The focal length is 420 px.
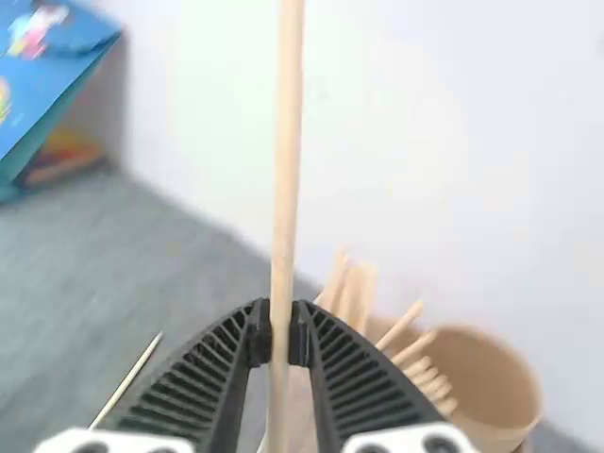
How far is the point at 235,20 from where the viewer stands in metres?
0.434

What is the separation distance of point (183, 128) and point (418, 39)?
30.4 cm

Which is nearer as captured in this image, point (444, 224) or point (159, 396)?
point (159, 396)

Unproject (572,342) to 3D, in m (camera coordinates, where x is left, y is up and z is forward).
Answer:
(-0.261, -0.115, 0.426)

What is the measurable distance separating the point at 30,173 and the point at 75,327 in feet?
0.830

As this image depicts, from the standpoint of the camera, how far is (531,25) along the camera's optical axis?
32.8 cm

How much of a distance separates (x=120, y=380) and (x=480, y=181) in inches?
14.45

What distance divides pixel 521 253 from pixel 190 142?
1.313 feet

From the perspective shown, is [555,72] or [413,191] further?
[413,191]

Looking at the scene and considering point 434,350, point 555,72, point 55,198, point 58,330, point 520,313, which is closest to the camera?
point 434,350

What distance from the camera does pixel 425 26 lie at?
0.360 meters

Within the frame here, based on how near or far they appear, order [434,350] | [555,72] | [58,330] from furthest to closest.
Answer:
[58,330]
[555,72]
[434,350]

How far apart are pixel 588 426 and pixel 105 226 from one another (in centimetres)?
57.8

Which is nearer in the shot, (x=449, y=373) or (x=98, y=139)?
(x=449, y=373)

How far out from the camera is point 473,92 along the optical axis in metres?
0.365

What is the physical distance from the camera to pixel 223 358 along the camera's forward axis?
0.099 m

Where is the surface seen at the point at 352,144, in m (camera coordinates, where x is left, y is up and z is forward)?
(-0.043, 0.085, 0.437)

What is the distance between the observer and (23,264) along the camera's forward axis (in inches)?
17.06

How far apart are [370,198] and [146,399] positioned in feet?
1.279

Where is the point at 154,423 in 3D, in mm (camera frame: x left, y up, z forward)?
(29, -36, 79)

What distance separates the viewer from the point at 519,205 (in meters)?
0.390

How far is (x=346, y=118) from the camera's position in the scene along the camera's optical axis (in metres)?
0.427

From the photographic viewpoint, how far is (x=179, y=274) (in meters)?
0.474
